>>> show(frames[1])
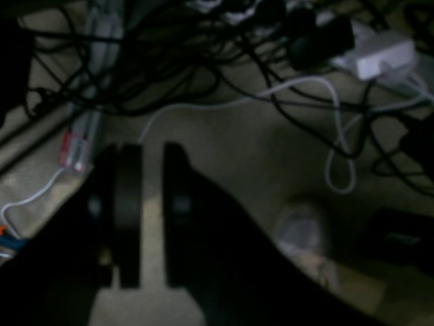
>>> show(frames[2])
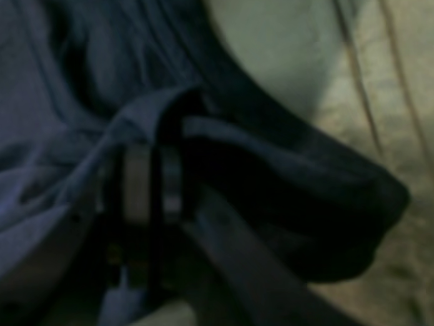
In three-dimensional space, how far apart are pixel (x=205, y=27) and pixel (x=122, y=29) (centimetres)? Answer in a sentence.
That's roughly 4.2 cm.
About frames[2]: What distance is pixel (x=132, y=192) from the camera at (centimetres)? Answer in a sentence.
It's about 8.9 cm away.
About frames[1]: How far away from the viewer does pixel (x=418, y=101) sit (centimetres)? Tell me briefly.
Depth: 54.4 cm.
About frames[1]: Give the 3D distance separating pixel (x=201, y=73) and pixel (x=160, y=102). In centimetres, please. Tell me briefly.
Just about 7.3 cm.
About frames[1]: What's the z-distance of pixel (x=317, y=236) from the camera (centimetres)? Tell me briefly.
Approximately 57.6 cm.
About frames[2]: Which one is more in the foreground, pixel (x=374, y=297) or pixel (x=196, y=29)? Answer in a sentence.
That would be pixel (x=374, y=297).
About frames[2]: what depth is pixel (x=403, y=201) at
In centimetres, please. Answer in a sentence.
Its depth is about 12.5 cm.
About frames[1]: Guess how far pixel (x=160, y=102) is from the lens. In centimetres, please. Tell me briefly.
Roughly 52.6 cm.
